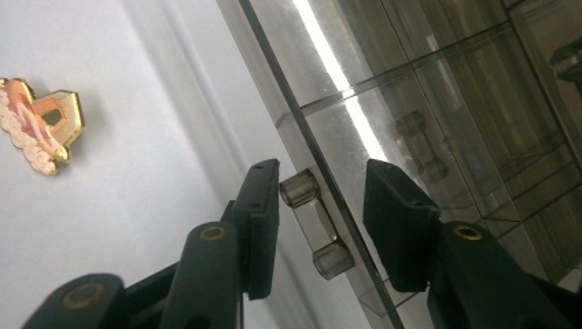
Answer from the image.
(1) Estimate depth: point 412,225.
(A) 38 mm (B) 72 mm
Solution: (B)
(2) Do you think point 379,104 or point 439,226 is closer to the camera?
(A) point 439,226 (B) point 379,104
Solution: (A)
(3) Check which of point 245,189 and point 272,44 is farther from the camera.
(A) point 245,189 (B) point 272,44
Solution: (B)
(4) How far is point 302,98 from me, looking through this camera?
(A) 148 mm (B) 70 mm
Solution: (A)
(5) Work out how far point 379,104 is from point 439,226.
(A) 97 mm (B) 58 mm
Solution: (A)
